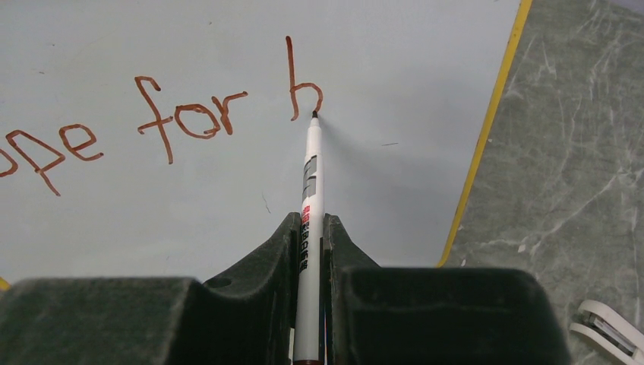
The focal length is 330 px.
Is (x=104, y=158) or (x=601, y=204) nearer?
(x=104, y=158)

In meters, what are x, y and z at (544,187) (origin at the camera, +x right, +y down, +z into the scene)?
(0.266, 0.008, 0.401)

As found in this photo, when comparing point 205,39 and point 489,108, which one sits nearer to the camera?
point 205,39

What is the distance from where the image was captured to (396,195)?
0.812ft

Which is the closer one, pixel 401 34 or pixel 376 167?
pixel 401 34

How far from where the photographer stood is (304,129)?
0.642 feet

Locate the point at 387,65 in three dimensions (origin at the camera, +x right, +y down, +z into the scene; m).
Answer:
(0.032, -0.063, 0.179)

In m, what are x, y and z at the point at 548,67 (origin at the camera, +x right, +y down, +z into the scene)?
(0.294, -0.151, 0.435)

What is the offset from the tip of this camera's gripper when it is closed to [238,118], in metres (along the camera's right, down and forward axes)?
(-0.044, -0.054, 0.034)

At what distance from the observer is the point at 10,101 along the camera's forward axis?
155 mm

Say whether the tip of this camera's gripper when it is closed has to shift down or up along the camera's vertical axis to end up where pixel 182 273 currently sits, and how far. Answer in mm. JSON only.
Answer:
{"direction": "down", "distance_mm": 54}

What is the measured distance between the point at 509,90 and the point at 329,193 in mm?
324

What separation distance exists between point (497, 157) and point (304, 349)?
0.382 metres

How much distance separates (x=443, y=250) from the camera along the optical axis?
309 millimetres

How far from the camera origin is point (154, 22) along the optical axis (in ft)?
0.476

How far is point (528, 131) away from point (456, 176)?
0.236 metres

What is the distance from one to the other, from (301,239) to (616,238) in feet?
1.500

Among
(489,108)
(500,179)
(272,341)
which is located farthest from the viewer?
(500,179)

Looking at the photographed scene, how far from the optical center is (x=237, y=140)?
0.629ft

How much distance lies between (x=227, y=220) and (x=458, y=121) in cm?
17.0

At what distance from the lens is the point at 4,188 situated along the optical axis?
0.183m

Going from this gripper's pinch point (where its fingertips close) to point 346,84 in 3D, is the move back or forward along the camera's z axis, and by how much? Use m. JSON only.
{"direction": "forward", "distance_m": 0.033}

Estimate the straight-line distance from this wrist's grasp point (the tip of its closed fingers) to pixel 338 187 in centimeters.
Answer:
8.4

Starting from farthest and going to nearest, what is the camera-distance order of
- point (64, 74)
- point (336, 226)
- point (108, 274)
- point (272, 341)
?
point (108, 274)
point (64, 74)
point (336, 226)
point (272, 341)

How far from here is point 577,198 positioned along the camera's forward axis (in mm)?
404

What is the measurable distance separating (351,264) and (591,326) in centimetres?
41.8

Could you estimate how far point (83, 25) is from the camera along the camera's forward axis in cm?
14.1
